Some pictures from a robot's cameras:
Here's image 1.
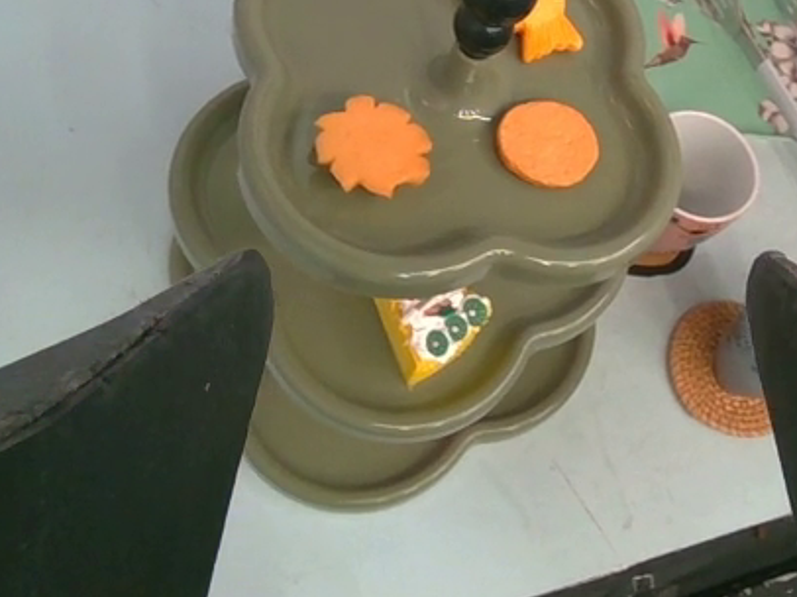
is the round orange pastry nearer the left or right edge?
right

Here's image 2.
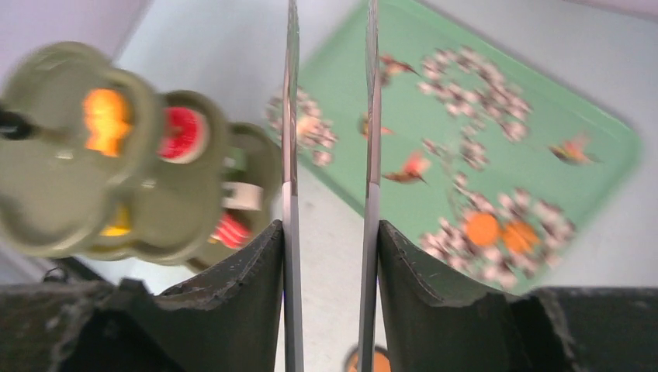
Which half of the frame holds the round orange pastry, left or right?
right

